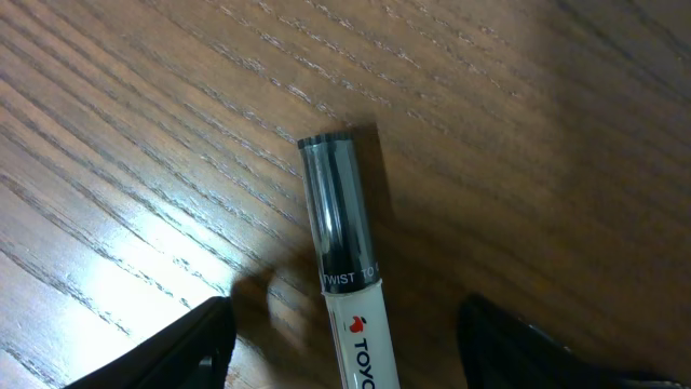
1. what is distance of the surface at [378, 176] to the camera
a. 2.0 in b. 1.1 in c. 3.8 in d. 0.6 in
c.
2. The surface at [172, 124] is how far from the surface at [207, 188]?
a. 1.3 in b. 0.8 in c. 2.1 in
b.
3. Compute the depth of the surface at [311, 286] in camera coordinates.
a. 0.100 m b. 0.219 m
a.
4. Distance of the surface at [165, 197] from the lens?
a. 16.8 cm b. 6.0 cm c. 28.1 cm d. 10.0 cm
d.
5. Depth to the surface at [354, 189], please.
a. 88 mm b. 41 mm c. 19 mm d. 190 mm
a.
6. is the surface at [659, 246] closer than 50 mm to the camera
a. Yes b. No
b.
